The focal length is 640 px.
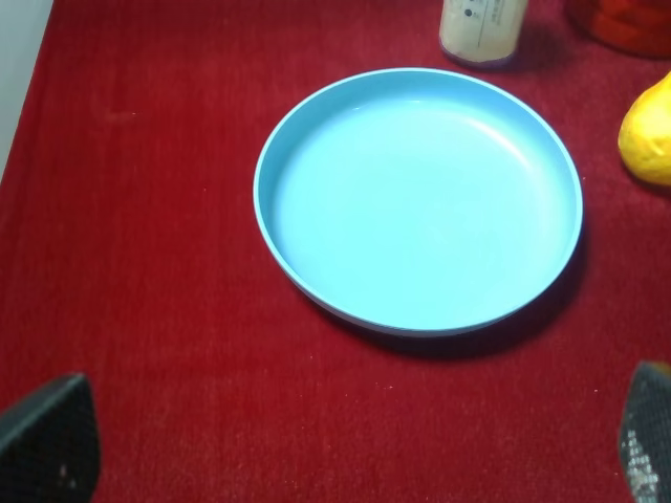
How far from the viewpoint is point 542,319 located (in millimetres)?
395

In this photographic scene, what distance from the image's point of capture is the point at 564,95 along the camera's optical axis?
1.625 feet

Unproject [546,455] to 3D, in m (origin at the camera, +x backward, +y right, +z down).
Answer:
(-0.352, 0.116, 0.113)

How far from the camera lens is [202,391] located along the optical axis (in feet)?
1.232

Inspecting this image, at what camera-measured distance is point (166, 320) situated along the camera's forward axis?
1.314ft

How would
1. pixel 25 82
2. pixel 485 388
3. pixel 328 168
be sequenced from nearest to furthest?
1. pixel 485 388
2. pixel 328 168
3. pixel 25 82

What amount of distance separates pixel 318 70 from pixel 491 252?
212mm

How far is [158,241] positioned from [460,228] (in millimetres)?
204

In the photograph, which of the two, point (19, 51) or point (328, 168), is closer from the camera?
point (328, 168)

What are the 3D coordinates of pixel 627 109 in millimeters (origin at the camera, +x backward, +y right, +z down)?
(-486, 221, -105)

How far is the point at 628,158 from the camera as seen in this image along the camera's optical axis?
1.449 ft

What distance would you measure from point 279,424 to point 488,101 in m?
0.270

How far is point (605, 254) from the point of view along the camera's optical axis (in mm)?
420

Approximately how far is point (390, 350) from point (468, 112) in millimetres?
195

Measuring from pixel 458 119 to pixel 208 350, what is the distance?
0.809 ft

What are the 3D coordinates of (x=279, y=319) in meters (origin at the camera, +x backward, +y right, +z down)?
(-0.399, -0.035, 0.044)

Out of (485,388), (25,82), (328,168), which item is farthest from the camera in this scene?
(25,82)

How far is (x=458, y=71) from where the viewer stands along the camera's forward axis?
51.4 cm

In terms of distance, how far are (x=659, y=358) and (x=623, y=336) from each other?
0.023 m

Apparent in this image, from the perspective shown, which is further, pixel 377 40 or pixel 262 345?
pixel 377 40

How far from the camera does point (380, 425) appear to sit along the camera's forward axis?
36.2 centimetres

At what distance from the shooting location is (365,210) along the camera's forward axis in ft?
1.435
